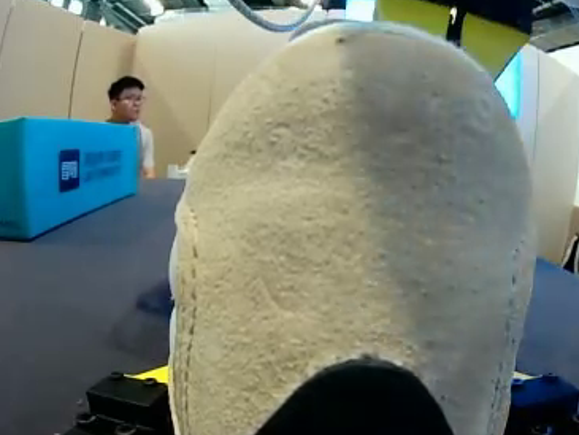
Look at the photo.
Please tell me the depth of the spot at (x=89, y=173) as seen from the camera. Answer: 45.6 cm
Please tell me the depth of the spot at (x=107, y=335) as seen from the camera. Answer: 16.6 cm
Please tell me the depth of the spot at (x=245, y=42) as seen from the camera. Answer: 218.1 cm
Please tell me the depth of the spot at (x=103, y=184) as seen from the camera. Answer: 51.1 cm
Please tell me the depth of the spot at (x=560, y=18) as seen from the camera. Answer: 266.1 cm
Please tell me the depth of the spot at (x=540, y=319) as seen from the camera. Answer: 19.3 cm
